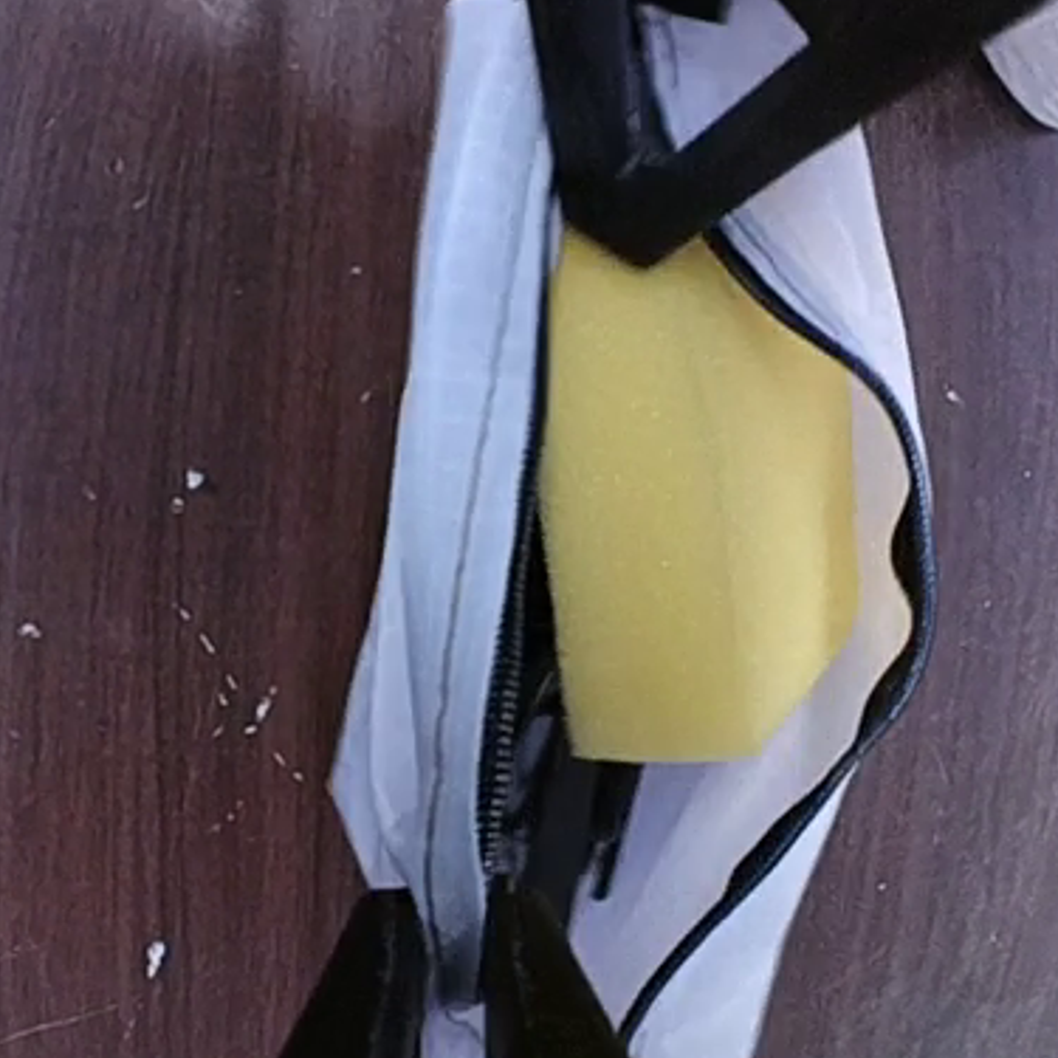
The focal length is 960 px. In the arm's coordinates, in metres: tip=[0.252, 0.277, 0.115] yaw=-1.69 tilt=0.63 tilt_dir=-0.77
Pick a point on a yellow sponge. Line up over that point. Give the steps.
Yellow sponge: pixel (695, 512)
Where the gripper would land: (245, 721)
Offset right in the image ≈ 0.035 m
Offset up in the image ≈ 0.043 m
Image right, in the arm's axes = (cos(yaw), sin(yaw)) = (cos(-1.69), sin(-1.69)) = (-0.119, -0.993)
Image up, in the arm's axes = (-sin(yaw), cos(yaw)) = (0.993, -0.119)
Move = offset right × image right + offset up × image up = 0.035 × (-0.119, -0.993) + 0.043 × (0.993, -0.119) = (0.039, -0.040) m
Target = tip + move = (0.252, 0.277) + (0.039, -0.040) = (0.291, 0.237) m
Length of the move = √(0.039² + (-0.040)²) = 0.056 m
Lined up before the move (within 0.02 m)? 0.056 ≥ 0.02, so no
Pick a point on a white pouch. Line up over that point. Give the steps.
White pouch: pixel (461, 537)
Where the gripper would land: (245, 721)
Offset right in the image ≈ 0.002 m
Offset up in the image ≈ 0.043 m
Image right, in the arm's axes = (cos(yaw), sin(yaw)) = (cos(-1.69), sin(-1.69)) = (-0.119, -0.993)
Image up, in the arm's axes = (-sin(yaw), cos(yaw)) = (0.993, -0.119)
Move = offset right × image right + offset up × image up = 0.002 × (-0.119, -0.993) + 0.043 × (0.993, -0.119) = (0.042, -0.007) m
Target = tip + move = (0.252, 0.277) + (0.042, -0.007) = (0.294, 0.270) m
Length of the move = √(0.042² + (-0.007)²) = 0.043 m
Lined up before the move (within 0.02 m)? 0.043 ≥ 0.02, so no
